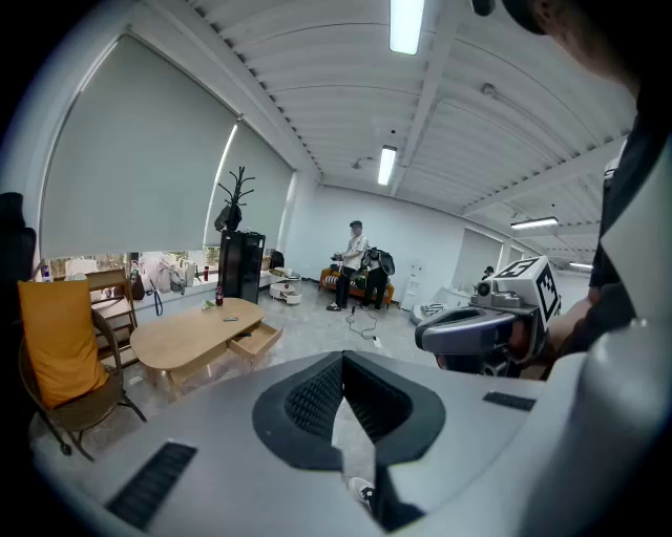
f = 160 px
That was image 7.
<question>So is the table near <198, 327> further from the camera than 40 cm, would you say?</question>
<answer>Yes</answer>
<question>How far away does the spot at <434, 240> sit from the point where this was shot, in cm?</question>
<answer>Roughly 358 cm.</answer>
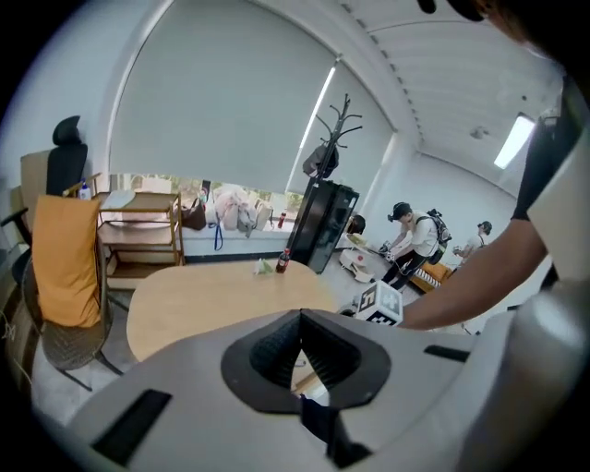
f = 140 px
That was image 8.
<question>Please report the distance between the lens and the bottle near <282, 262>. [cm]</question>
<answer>The camera is 80 cm from the bottle near <282, 262>.</answer>
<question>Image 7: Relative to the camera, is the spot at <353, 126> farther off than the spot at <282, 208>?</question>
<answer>No</answer>
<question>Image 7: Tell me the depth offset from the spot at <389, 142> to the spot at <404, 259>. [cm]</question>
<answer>171 cm farther.</answer>
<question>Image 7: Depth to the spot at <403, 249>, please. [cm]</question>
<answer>I'd say 371 cm.</answer>
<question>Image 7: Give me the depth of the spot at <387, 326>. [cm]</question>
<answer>The camera is 255 cm from the spot at <387, 326>.</answer>
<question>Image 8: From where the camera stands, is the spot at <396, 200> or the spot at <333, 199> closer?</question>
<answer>That's the spot at <333, 199>.</answer>
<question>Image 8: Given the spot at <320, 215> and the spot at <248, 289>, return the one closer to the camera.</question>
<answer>Pretty sure it's the spot at <248, 289>.</answer>
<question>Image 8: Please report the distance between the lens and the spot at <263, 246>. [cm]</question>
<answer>I'd estimate 155 cm.</answer>
